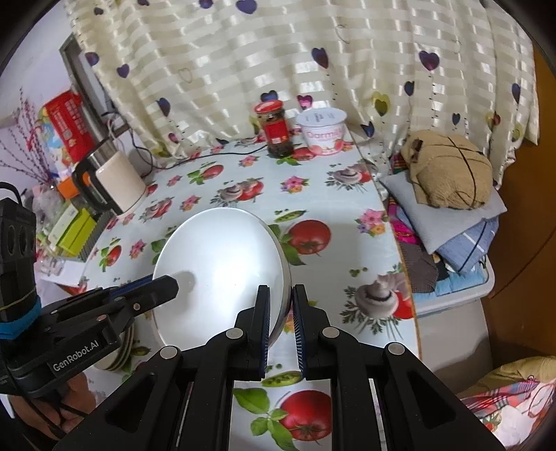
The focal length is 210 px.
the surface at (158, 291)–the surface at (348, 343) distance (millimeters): 129
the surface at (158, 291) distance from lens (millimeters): 134
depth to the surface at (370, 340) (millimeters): 212
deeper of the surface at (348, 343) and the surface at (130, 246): surface at (130, 246)
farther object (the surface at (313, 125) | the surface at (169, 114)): surface at (169, 114)
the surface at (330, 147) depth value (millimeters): 438
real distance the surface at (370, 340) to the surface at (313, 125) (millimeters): 403
